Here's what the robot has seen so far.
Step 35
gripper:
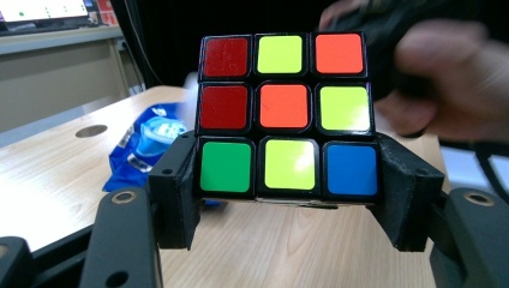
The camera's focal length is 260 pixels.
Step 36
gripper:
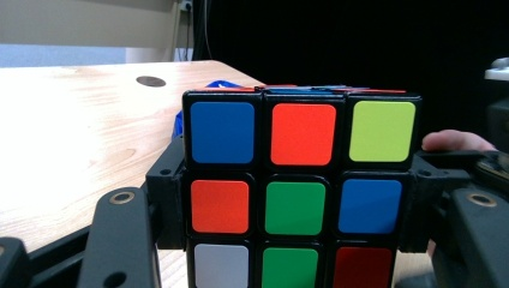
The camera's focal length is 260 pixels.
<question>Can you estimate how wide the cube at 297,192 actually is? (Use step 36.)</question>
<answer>1.7 cm</answer>
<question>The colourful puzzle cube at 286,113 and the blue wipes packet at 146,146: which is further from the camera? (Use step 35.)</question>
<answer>the blue wipes packet</answer>
